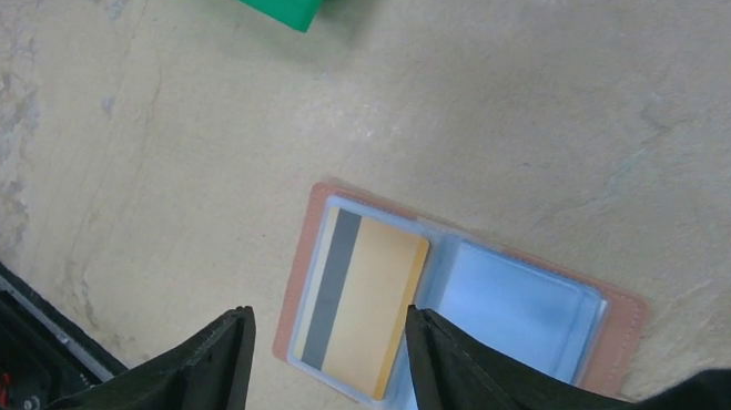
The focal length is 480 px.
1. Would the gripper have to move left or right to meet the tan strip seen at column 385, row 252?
right
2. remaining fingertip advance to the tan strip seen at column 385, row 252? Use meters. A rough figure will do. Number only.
0.06
